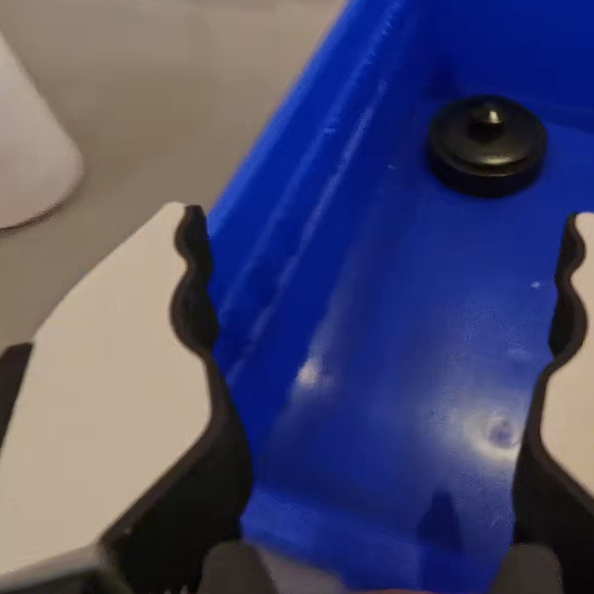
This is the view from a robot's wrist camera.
depth separation pixel [533, 491] to pixel [2, 202] - 244 mm
pixel [357, 537] ↔ pixel [99, 229] distance - 220 mm
which nearer pixel [286, 301] vs pixel [357, 537] - pixel [357, 537]
sensor-to-pixel [485, 382] distance - 241 mm
depth reading for pixel [99, 125] - 365 mm
depth reading for pixel [99, 229] - 323 mm
